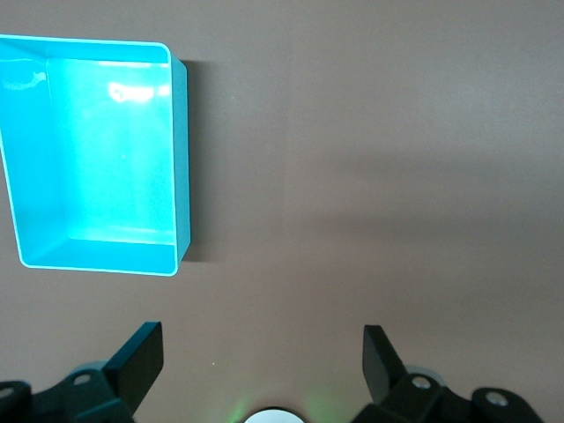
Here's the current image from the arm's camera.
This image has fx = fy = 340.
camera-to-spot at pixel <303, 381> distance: 0.665 m.
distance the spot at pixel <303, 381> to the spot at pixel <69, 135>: 0.610 m.
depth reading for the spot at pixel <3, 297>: 0.632 m.
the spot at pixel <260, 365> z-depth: 0.658 m.
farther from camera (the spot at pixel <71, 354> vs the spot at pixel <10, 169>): The spot at pixel <71, 354>.
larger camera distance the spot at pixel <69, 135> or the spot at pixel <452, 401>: The spot at pixel <69, 135>.
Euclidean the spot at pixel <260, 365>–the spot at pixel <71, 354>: 0.369 m.
